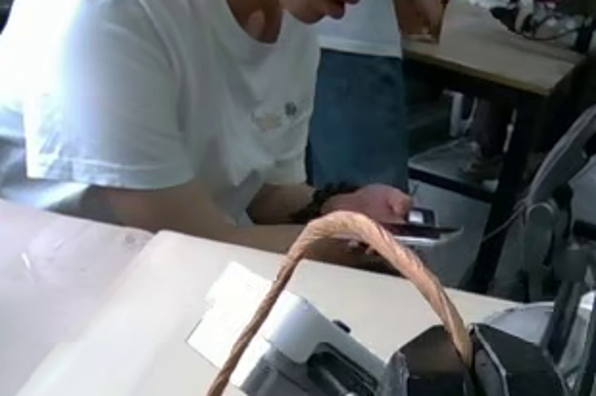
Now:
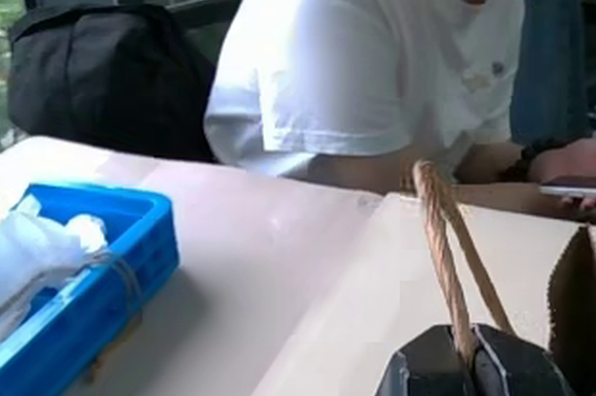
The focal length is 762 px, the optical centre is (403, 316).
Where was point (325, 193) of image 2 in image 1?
[89, 228]
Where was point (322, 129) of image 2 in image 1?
[92, 158]
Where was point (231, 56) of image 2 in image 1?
out of view
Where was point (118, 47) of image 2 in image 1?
out of view
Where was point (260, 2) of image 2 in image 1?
[27, 19]
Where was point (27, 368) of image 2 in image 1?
out of view
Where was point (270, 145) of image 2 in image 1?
[34, 172]
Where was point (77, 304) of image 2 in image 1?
out of view
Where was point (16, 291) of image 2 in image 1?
out of view
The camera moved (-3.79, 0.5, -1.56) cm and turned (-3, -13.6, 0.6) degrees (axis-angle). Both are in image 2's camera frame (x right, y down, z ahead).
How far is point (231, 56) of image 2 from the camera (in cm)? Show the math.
Match in image 1: out of view, so can't triangulate
Estimated depth ≈ 87.3 cm
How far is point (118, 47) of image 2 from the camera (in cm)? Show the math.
Match in image 1: out of view, so can't triangulate
Estimated depth ≈ 79.5 cm
